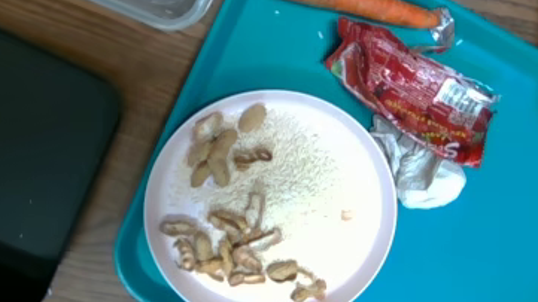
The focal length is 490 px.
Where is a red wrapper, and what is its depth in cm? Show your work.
Location: (415, 90)
Opposite edges: (339, 48), (485, 135)
Span in the image = sqrt((485 - 339)^2 + (135 - 48)^2) = 170 px
Real span ≈ 12.2 cm
Distance from the camera = focal length * real span / span in the image = 490 * 12.2 / 170 = 35.2 cm
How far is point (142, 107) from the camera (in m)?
0.359
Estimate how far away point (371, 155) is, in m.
0.354
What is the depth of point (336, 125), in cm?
35.4
